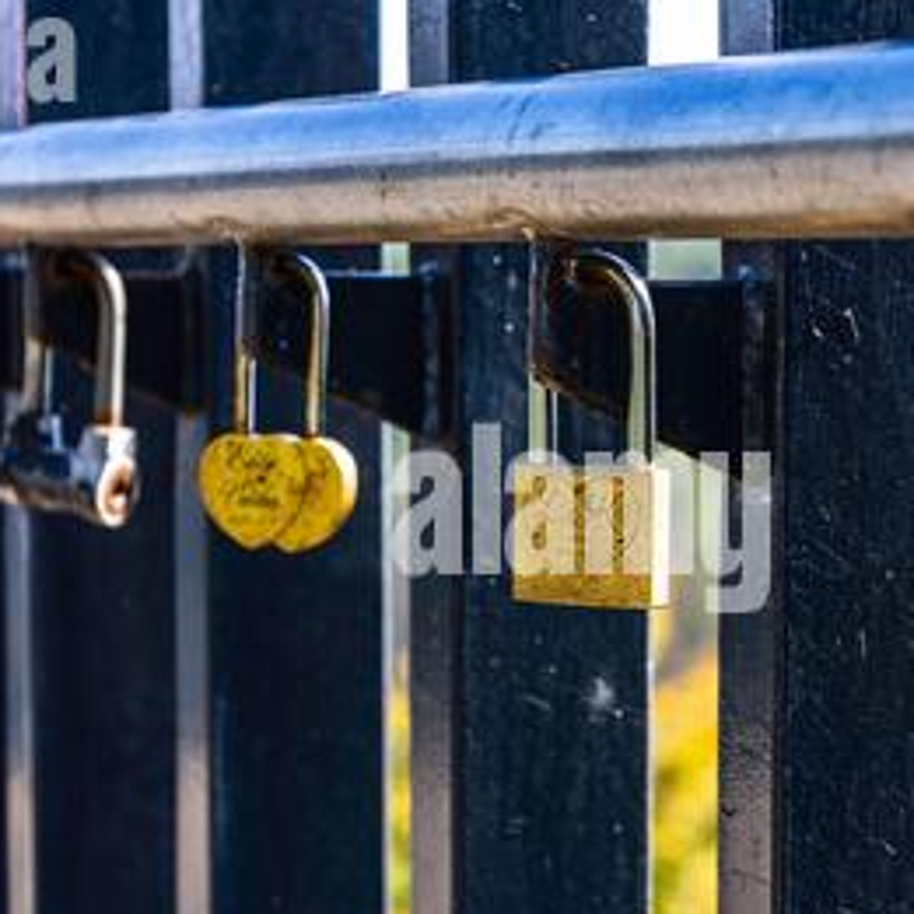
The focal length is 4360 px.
Looking at the picture, what's the actual width of the heart-shaped padlock near x=278, y=464?
Answer: ~0.034 m
Can I get the width of the padlock shackle near x=639, y=351?
Answer: ~0.031 m
Between the small silver padlock near x=43, y=425 and the yellow padlock near x=597, y=499, which is nearer the lens?
Answer: the yellow padlock
